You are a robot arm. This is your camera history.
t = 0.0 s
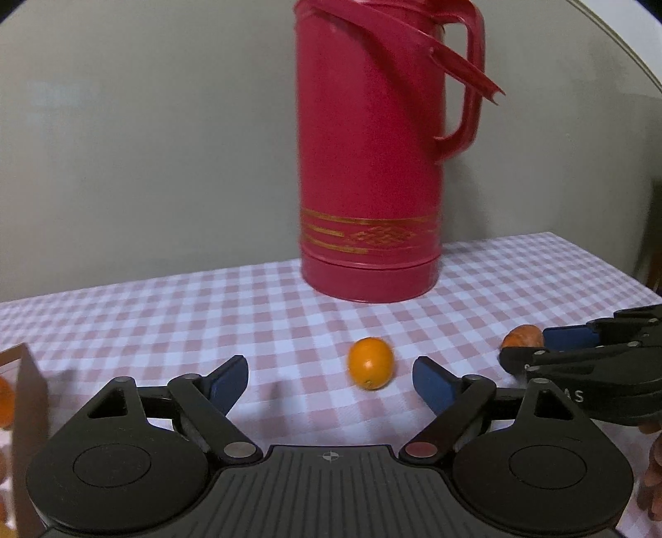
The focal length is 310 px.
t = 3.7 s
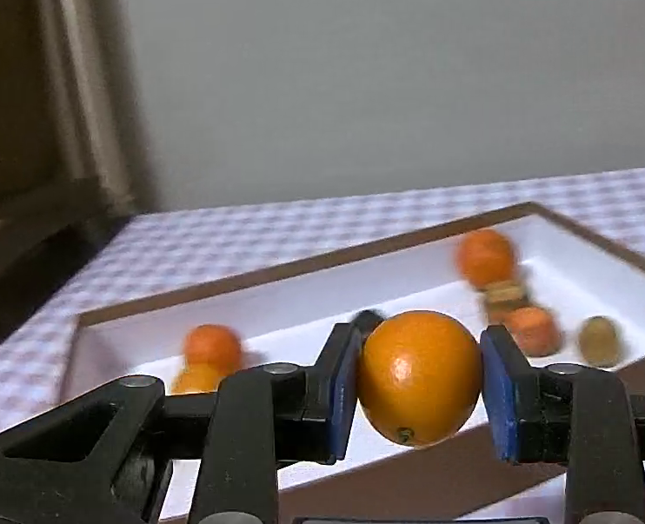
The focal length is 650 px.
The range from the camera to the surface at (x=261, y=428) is 9.0 centimetres.
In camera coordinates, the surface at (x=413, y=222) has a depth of 58.3 centimetres.
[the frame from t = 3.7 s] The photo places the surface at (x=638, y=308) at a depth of 34.9 centimetres.
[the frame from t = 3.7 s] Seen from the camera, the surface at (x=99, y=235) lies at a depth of 75.5 centimetres.
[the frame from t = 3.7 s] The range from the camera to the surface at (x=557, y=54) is 60.8 centimetres.
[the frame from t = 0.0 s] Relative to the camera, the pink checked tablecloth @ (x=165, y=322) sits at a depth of 25.2 centimetres.
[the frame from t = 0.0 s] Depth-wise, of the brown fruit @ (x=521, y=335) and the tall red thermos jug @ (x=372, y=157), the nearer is the brown fruit.
